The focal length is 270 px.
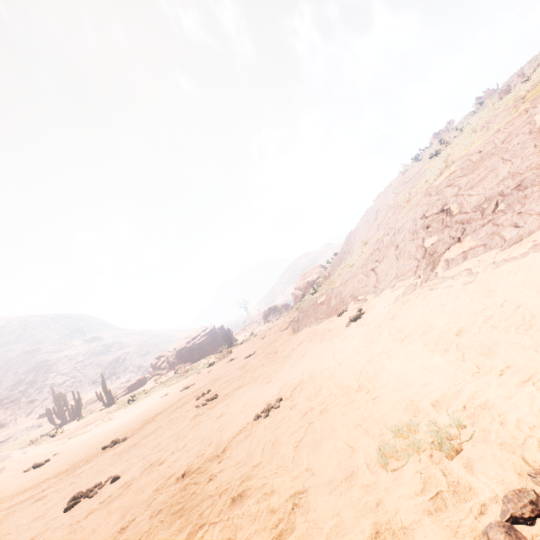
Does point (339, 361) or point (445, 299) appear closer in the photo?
point (445, 299)

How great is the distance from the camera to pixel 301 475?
91.1 inches

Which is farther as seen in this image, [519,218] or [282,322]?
[282,322]

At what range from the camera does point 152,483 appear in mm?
3629

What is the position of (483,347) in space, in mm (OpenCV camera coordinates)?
(2279, 826, 2889)

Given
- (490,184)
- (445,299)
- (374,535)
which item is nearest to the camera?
(374,535)

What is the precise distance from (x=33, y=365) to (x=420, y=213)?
3736 inches

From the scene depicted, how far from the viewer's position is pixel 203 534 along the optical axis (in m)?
2.15

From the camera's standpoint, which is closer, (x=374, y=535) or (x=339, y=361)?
(x=374, y=535)

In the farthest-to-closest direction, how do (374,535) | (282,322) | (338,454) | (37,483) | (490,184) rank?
(282,322) → (37,483) → (490,184) → (338,454) → (374,535)

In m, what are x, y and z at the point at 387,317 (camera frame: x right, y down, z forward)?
(2.45, 0.99, 5.62)

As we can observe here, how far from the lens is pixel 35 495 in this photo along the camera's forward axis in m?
5.75

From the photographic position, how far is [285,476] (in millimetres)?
2420

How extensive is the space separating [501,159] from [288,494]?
753cm

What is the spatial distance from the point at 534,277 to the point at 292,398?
12.1ft

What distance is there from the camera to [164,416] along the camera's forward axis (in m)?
8.17

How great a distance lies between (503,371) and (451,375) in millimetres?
458

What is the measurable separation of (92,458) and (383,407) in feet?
25.9

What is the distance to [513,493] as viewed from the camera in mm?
1330

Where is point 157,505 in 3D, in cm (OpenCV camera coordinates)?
(-124, 259, 296)

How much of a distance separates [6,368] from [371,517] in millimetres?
104225

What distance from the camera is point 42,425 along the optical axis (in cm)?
4575

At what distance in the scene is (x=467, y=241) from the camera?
5.38 meters
